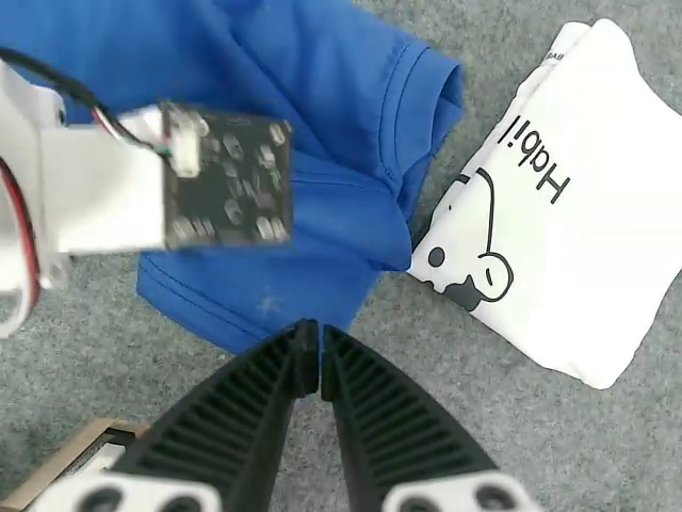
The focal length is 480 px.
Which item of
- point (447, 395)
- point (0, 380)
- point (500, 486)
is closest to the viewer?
point (500, 486)

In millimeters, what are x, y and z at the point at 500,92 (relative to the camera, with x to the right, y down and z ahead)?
(87, -96, 282)

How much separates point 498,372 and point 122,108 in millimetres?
253

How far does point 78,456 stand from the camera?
0.243m

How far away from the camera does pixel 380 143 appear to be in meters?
0.245

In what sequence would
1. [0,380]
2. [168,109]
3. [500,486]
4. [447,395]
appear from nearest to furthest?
[500,486] → [168,109] → [0,380] → [447,395]

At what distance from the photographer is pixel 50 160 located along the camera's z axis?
122 mm

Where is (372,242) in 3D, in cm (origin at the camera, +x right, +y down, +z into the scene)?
(1.1, -0.7, 24.3)

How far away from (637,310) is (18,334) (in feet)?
1.089

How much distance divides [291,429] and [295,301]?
0.235 feet

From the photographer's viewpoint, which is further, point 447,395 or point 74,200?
point 447,395

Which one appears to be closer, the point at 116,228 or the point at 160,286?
the point at 116,228

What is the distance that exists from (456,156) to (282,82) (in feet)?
0.346

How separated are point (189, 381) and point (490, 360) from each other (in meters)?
0.173

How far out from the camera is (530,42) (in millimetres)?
284

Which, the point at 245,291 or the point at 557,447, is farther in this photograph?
the point at 557,447

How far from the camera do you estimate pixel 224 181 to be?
13.1 centimetres

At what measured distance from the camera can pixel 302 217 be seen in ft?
0.770

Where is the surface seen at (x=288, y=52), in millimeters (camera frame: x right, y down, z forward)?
(-32, -104, 246)

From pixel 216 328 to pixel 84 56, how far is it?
146mm

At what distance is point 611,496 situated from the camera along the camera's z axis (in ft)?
1.037

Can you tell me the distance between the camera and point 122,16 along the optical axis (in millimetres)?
232

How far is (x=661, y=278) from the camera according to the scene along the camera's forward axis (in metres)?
0.283
